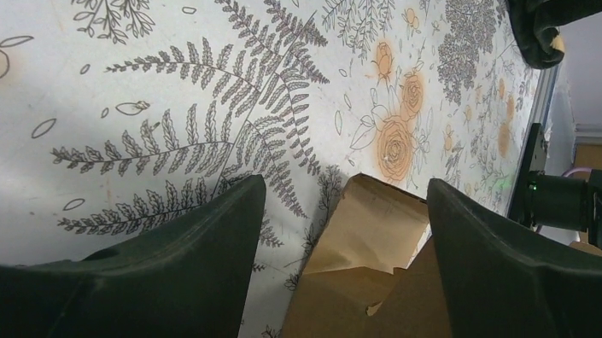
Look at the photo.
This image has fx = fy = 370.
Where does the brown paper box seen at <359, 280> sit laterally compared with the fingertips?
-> Right by 6 mm
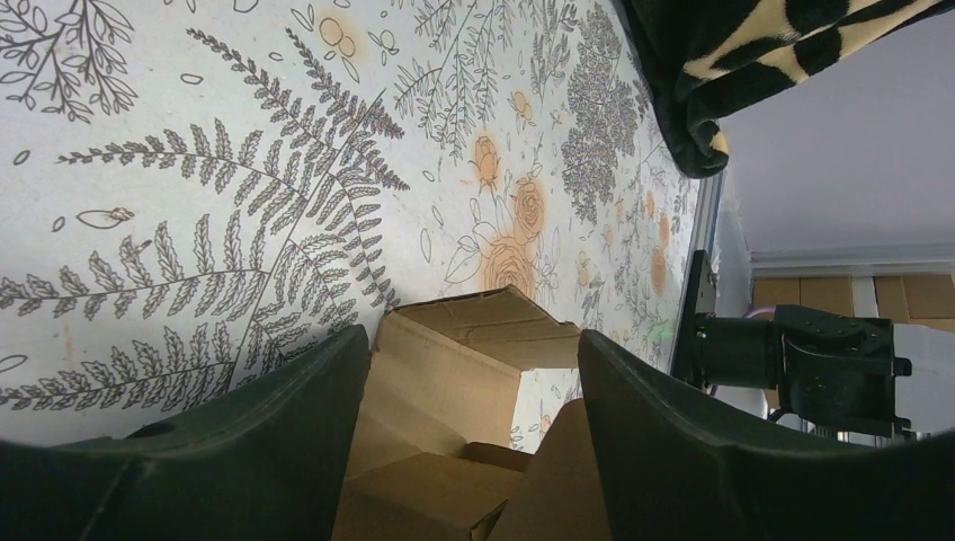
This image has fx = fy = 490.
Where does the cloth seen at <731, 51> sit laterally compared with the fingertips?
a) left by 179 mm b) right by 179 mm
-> b
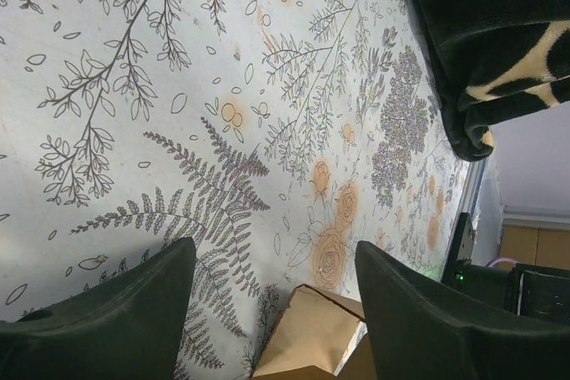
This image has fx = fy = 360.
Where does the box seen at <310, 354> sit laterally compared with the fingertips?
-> Right by 19 mm
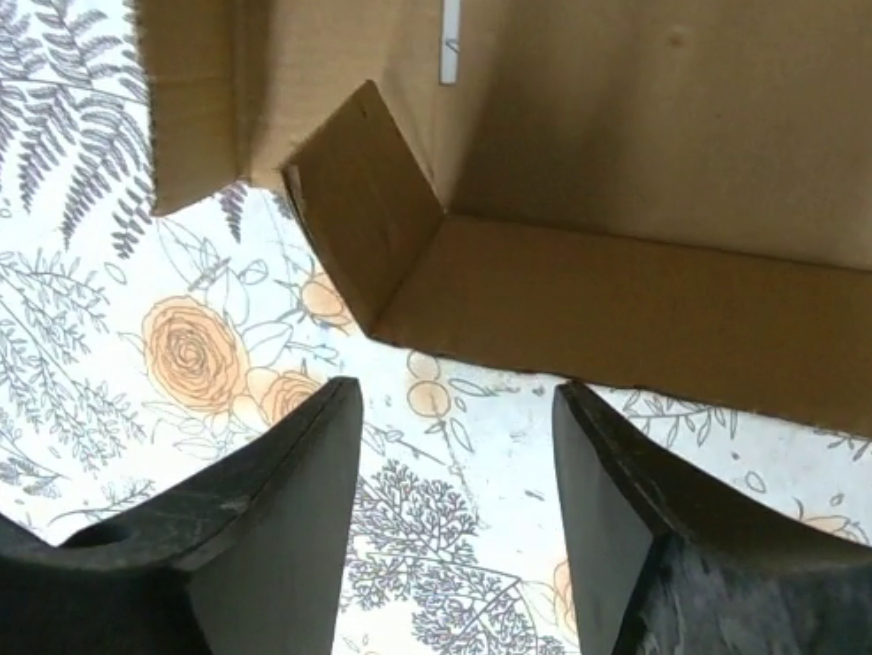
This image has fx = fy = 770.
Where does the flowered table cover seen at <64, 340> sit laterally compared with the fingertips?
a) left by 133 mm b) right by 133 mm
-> a
